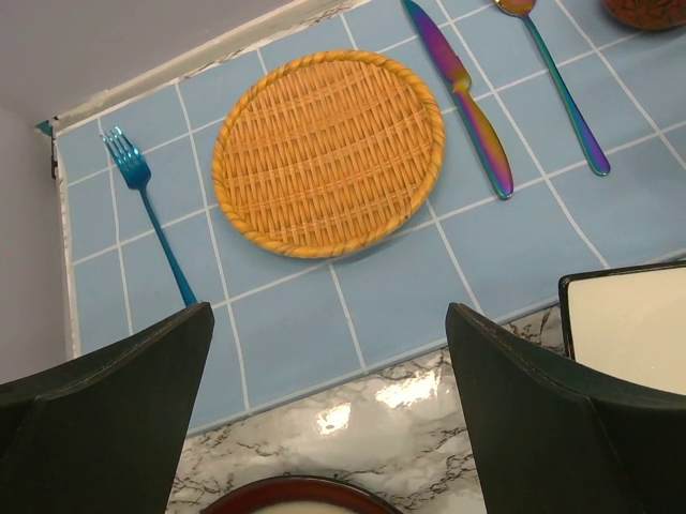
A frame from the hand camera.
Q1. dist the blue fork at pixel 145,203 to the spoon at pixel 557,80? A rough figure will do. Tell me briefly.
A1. I'd say 34 centimetres.

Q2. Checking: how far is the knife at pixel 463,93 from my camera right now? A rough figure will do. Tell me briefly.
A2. It's 32 centimetres away.

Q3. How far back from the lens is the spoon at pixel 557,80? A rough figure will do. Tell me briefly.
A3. About 31 centimetres from the camera.

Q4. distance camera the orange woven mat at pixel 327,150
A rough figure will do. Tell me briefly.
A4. Approximately 33 centimetres.

